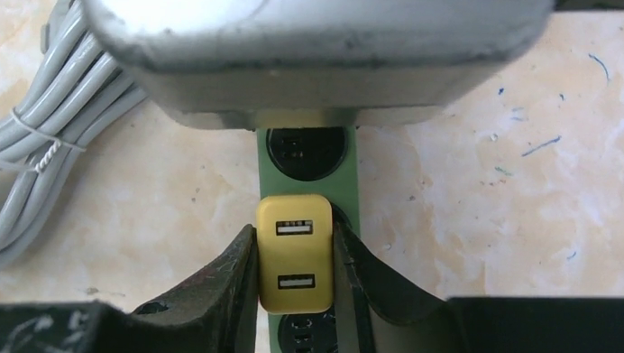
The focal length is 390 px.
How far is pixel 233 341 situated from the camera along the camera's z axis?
0.10 meters

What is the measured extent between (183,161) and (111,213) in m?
0.05

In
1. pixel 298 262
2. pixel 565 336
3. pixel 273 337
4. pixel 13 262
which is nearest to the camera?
pixel 565 336

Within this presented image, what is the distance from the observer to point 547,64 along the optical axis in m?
0.21

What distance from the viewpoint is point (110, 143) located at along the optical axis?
205 mm

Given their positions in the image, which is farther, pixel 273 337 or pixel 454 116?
pixel 454 116

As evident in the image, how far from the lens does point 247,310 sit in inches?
4.64

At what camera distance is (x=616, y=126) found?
21.8cm

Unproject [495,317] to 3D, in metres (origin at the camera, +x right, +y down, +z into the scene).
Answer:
(0.017, 0.013, 0.036)

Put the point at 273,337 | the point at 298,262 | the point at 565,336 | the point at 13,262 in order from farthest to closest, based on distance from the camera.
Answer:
the point at 13,262 > the point at 273,337 > the point at 298,262 > the point at 565,336

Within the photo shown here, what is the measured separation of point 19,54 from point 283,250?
0.595ft

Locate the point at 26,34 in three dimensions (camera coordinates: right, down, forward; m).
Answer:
(-0.148, -0.073, 0.200)

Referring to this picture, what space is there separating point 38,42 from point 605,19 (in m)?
0.30

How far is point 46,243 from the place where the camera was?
208 mm

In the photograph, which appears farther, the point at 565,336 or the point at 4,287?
the point at 4,287

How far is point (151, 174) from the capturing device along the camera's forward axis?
0.21m

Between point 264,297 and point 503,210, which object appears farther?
point 503,210

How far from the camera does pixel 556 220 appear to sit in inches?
8.68

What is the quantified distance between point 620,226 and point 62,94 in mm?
298

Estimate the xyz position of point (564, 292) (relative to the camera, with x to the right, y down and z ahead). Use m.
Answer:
(0.146, 0.067, 0.224)

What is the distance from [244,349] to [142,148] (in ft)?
0.44

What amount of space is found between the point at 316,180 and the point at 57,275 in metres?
0.15

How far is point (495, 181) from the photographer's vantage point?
21.7 centimetres
